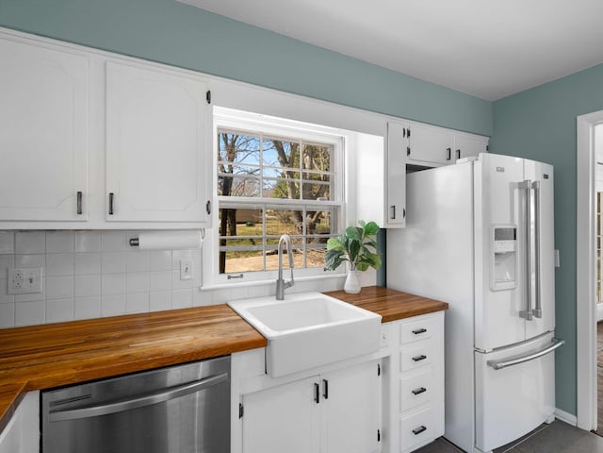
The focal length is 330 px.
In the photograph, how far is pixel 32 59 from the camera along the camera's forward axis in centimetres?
137

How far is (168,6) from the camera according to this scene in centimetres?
167

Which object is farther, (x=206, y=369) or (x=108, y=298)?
(x=108, y=298)

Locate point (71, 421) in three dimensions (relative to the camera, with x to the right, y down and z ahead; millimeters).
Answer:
(-791, 668, 1126)

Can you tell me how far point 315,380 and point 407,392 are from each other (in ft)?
2.25

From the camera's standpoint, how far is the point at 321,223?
8.58ft

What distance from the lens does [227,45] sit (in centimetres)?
181

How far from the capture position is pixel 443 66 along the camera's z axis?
238 centimetres

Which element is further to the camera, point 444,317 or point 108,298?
point 444,317

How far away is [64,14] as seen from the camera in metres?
1.46

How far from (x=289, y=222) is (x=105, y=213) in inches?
49.3

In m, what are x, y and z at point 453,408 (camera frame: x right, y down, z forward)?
(1.01, 1.20, 2.18)

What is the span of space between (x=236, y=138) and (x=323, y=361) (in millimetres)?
1504

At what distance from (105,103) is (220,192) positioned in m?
0.84

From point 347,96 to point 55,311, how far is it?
2.08m

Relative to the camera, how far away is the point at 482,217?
202cm

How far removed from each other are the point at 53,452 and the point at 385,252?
90.6 inches

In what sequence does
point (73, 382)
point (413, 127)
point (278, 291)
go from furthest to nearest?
point (413, 127), point (278, 291), point (73, 382)

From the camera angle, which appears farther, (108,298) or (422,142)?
(422,142)

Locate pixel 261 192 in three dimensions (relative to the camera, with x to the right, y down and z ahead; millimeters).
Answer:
(-282, -236, 2312)

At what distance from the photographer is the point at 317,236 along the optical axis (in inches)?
102

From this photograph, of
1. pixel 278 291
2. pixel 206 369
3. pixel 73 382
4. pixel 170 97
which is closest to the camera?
pixel 73 382

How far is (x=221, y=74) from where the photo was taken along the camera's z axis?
1787mm
